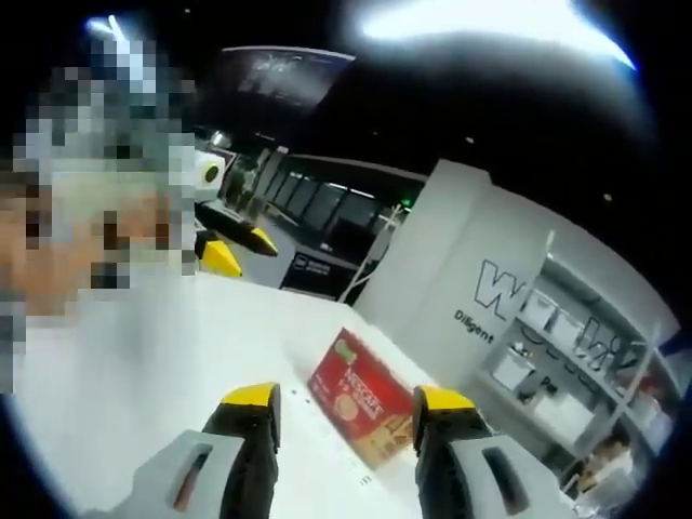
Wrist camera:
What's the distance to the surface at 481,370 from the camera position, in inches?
Approx. 58.3 in.

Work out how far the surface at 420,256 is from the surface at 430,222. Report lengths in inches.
Approx. 16.6 in.

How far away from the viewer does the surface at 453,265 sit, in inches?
Approx. 90.6 in.

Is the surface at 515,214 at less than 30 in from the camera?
No.

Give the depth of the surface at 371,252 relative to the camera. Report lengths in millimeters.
Approx. 2361 mm.

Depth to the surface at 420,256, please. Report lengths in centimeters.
Approx. 242.6 cm.

